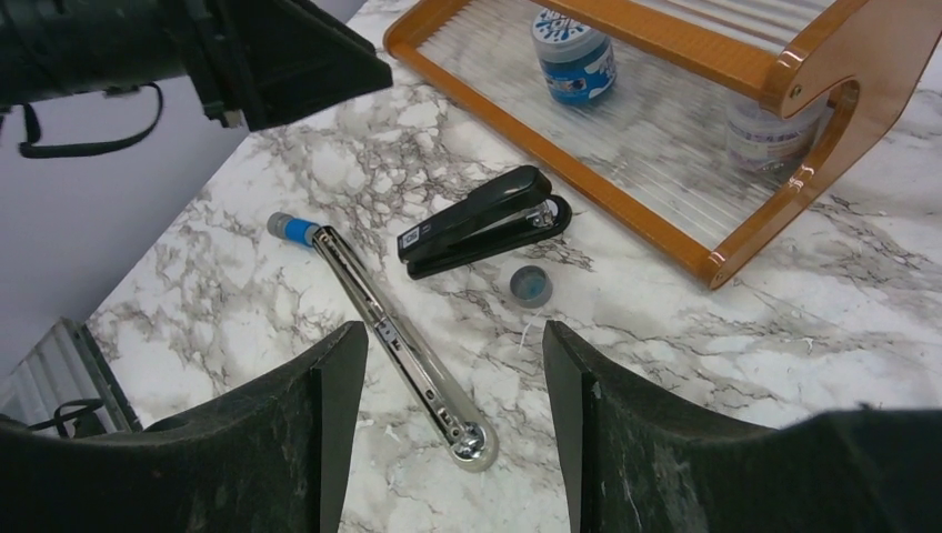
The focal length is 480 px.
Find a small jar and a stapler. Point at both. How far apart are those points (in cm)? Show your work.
Small jar: pixel (770, 141), depth ≈ 31.9 cm
Stapler: pixel (508, 215), depth ≈ 38.9 cm
Offset in the image plane ≈ 17.6 cm
Depth offset = 38.9 - 31.9 = 7.0 cm
Distance = √(offset in the image plane² + depth offset²) = √(17.6² + 7.0²) = 18.9 cm
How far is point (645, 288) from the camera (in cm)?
36.5
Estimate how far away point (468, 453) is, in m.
0.355
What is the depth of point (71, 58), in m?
0.211
